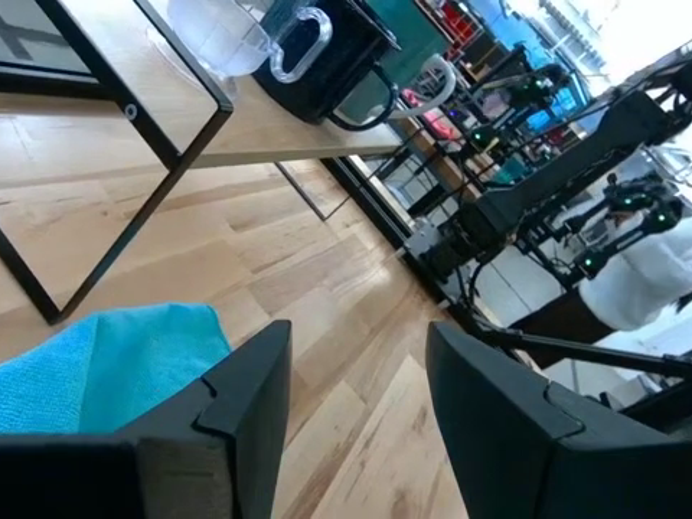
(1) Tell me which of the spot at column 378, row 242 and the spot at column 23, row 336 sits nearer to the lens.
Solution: The spot at column 23, row 336.
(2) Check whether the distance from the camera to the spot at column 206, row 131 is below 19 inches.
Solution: Yes.
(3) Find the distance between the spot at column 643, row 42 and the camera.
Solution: Around 150.6 inches.
